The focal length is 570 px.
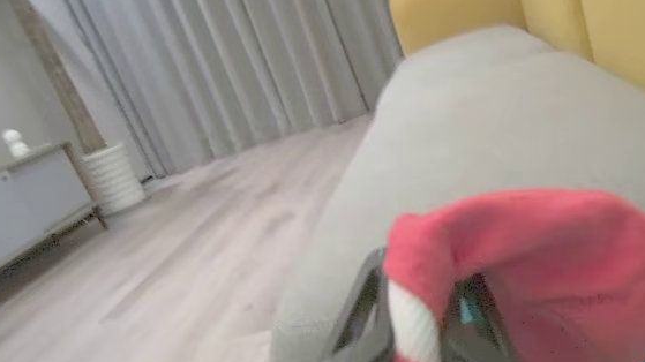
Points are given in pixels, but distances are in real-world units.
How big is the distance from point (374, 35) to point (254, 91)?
865 mm

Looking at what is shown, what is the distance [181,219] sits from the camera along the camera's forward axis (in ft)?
8.862

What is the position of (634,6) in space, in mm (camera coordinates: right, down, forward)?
(543, -309, 942)

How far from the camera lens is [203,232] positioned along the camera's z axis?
2367 millimetres

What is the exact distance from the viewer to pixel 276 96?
12.522ft

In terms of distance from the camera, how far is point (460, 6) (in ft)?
8.413

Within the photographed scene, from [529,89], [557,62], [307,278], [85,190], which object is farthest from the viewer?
[85,190]

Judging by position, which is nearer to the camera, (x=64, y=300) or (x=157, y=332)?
(x=157, y=332)

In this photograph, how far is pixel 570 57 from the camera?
126.3 centimetres

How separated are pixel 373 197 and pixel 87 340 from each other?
1.296 metres

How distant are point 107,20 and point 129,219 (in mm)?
1465

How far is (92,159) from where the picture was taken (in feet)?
10.657

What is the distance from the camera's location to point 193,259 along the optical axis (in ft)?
6.827

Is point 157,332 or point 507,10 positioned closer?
point 157,332

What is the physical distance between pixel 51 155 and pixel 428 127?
7.825 feet

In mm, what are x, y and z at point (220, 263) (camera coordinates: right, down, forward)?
(-326, 273, 1922)

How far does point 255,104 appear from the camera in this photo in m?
3.862

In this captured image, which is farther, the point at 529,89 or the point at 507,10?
the point at 507,10

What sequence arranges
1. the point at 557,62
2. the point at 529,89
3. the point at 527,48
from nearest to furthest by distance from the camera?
the point at 529,89
the point at 557,62
the point at 527,48

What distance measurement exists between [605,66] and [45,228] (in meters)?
2.419

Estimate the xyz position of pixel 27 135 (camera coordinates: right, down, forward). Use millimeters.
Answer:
(-1546, -233, 3291)

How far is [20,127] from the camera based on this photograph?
10.713 feet

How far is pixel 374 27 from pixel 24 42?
1969mm
